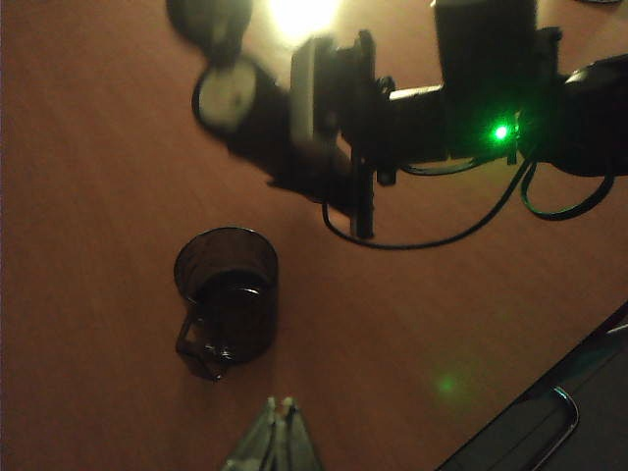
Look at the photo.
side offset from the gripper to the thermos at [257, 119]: Left 36 mm.
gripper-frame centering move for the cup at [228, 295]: Left 79 mm, down 164 mm.
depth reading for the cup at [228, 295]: 405 mm.
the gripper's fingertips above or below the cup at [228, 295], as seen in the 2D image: Below.
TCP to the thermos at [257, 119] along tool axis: 231 mm.
